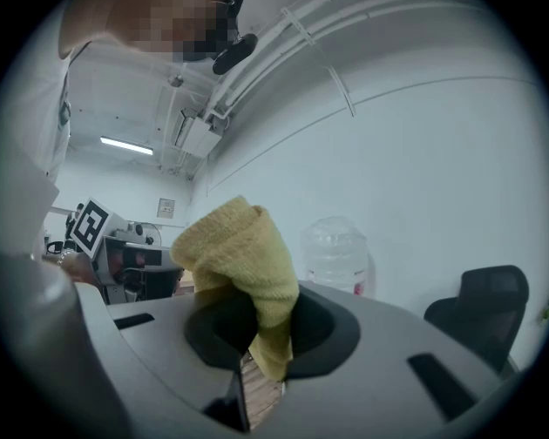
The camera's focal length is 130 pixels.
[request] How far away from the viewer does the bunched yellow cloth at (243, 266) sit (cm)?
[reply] about 7.3 centimetres
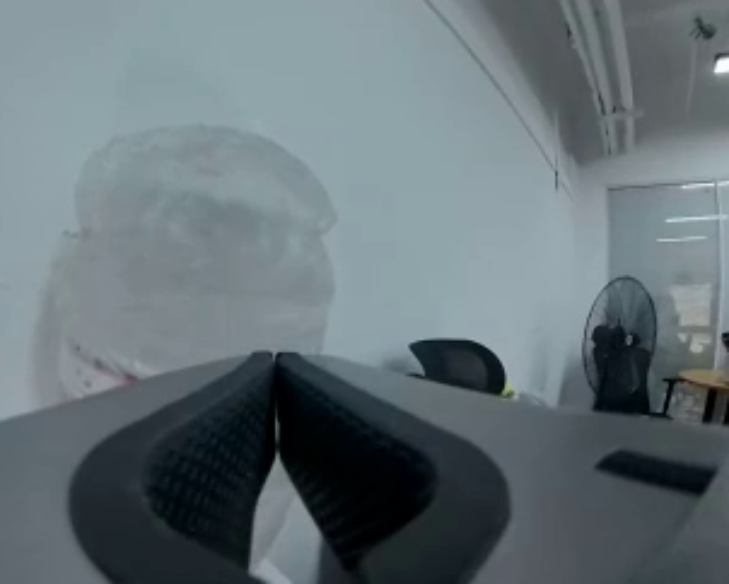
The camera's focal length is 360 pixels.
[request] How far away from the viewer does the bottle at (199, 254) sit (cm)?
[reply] about 23.8 centimetres
